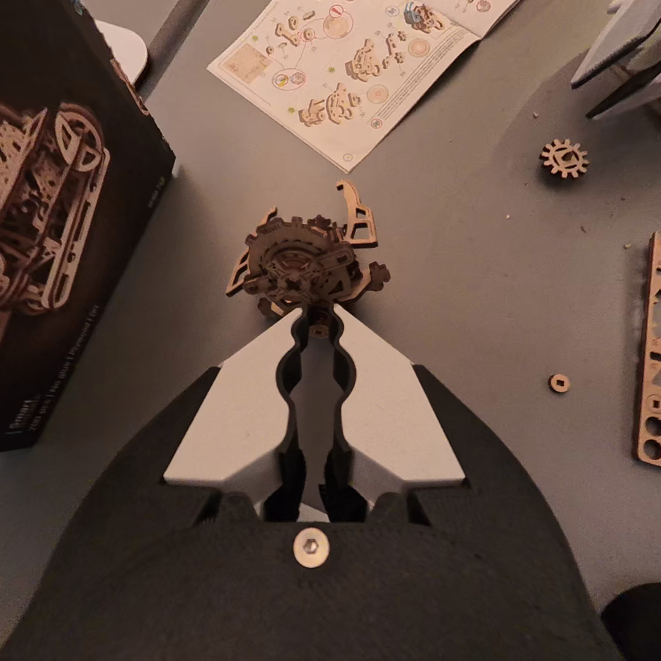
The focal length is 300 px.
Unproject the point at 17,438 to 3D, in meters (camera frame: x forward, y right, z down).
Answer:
(0.154, -0.166, 0.058)

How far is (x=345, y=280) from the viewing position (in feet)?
0.464

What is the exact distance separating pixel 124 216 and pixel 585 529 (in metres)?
0.308

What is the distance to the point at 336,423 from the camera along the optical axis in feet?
0.251

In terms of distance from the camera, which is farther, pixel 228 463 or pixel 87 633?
pixel 228 463

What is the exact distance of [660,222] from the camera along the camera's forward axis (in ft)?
0.661

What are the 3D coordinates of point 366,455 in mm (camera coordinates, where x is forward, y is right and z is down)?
(68, 8, 28)

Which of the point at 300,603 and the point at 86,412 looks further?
the point at 86,412

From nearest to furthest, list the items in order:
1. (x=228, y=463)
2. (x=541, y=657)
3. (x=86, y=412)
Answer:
1. (x=541, y=657)
2. (x=228, y=463)
3. (x=86, y=412)

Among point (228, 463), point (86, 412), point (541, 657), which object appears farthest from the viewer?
point (86, 412)

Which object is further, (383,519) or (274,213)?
(274,213)

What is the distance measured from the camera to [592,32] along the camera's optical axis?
0.776 feet

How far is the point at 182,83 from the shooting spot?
227 mm

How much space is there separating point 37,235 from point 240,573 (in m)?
0.168

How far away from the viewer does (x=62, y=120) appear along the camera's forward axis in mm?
130

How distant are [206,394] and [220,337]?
0.105 metres

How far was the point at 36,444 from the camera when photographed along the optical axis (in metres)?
0.167

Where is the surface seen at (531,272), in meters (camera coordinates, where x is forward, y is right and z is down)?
(0.194, 0.124, -0.035)

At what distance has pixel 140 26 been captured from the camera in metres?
0.240

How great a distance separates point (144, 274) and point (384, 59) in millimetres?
227

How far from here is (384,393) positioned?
8.6 cm

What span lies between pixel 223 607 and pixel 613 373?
0.736ft

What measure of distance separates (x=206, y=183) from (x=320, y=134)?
0.285 feet
